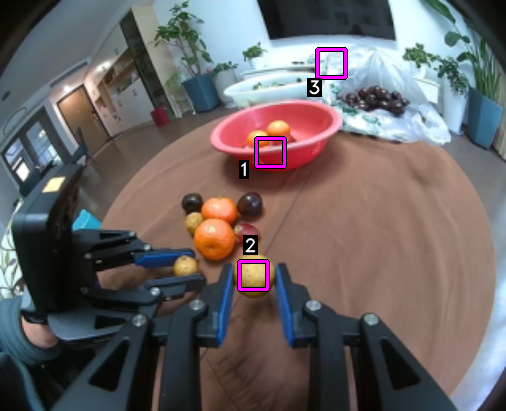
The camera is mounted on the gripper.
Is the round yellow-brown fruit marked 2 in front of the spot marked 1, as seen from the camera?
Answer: Yes
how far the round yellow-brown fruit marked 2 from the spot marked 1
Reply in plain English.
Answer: A straight line from the round yellow-brown fruit marked 2 to the spot marked 1 would be 13.6 cm long.
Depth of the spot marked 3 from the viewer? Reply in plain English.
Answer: In this image, the depth of the spot marked 3 is roughly 26.2 cm.
